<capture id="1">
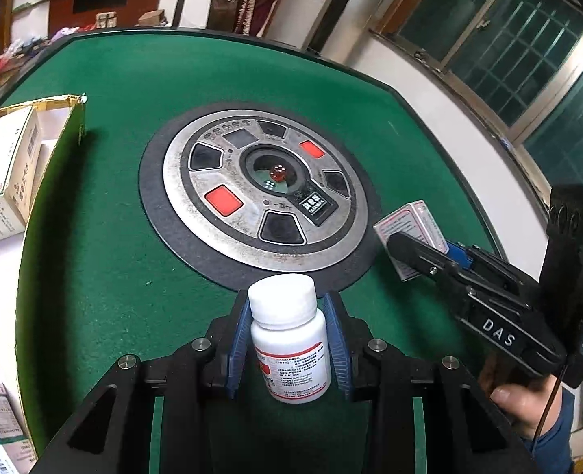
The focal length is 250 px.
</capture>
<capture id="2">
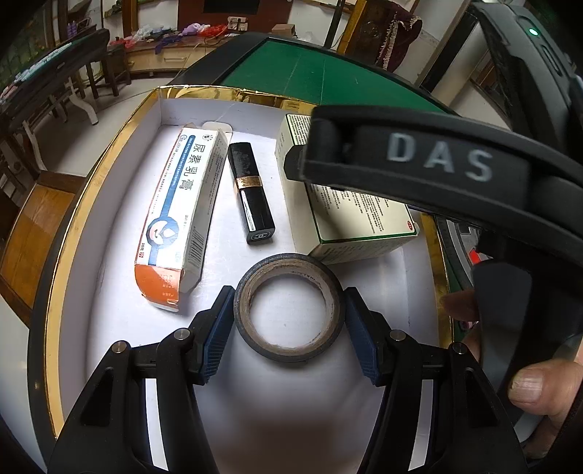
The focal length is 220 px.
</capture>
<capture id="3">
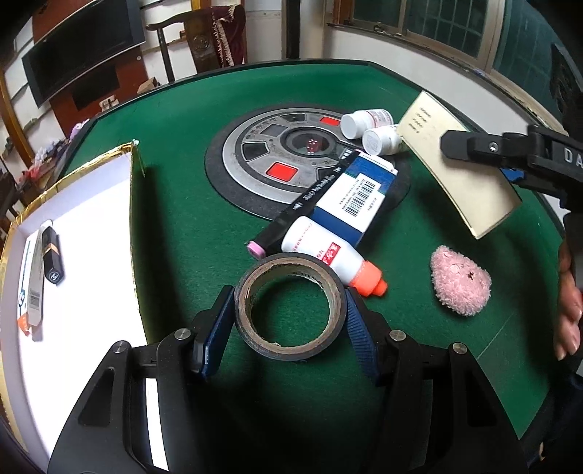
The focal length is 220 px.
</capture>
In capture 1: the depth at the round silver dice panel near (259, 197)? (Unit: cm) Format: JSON {"estimate_cm": 18.5}
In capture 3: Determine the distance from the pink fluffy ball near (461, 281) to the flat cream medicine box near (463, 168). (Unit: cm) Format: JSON {"estimate_cm": 7.3}
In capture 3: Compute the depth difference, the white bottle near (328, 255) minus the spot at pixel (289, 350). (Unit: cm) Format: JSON {"estimate_cm": 3.0}
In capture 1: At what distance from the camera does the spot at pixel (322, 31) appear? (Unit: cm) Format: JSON {"estimate_cm": 127.2}
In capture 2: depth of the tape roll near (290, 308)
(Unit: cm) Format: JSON {"estimate_cm": 12.7}
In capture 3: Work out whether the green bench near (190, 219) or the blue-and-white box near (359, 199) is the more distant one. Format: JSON {"estimate": "green bench"}
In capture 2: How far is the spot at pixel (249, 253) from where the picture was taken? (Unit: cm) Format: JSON {"estimate_cm": 13.7}
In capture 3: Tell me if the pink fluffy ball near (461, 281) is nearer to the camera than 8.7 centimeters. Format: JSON {"estimate": false}
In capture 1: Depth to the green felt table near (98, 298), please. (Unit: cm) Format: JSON {"estimate_cm": 10.5}
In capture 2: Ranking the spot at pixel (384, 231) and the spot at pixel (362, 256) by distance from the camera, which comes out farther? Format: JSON {"estimate": "spot at pixel (362, 256)"}
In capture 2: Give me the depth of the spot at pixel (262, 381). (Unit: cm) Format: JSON {"estimate_cm": 10.6}
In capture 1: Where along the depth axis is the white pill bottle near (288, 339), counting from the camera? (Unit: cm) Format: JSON {"estimate_cm": 8.9}
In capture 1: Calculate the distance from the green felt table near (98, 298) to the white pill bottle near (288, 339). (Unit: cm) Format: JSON {"estimate_cm": 10.7}
